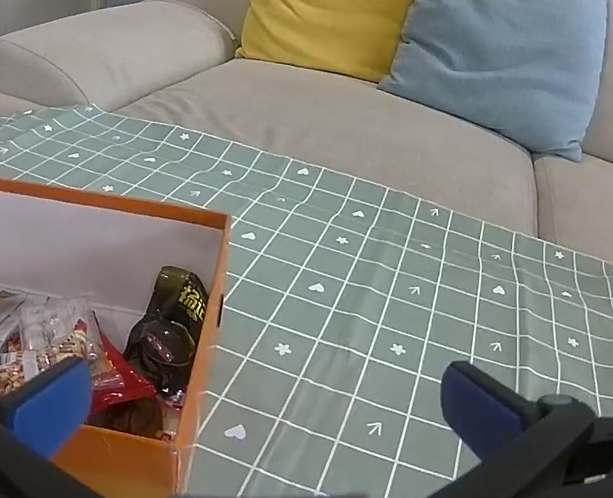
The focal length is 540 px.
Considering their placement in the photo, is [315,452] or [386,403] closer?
[315,452]

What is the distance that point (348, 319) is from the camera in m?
0.508

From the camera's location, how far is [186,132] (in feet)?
2.616

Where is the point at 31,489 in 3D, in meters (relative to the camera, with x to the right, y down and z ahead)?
(-0.035, 0.031, 0.059)

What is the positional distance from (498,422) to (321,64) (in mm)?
1141

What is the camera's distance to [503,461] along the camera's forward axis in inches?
2.77

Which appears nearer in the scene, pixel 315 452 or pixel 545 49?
pixel 315 452

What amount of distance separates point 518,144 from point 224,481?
2.935 ft

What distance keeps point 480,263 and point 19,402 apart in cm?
60.4

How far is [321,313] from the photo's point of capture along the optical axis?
506mm

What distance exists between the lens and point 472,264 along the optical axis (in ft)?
2.058

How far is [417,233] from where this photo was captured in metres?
0.670

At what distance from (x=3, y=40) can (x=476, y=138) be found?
911mm

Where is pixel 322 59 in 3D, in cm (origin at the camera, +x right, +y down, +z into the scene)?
(3.8, -41.6, 115.2)

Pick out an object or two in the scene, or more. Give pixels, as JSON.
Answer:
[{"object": "box", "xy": [203, 298]}]

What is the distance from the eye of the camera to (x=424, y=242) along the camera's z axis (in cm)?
65.0

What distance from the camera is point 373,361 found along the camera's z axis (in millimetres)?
467

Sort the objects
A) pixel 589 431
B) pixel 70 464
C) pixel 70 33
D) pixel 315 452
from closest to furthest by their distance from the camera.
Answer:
pixel 589 431, pixel 70 464, pixel 315 452, pixel 70 33
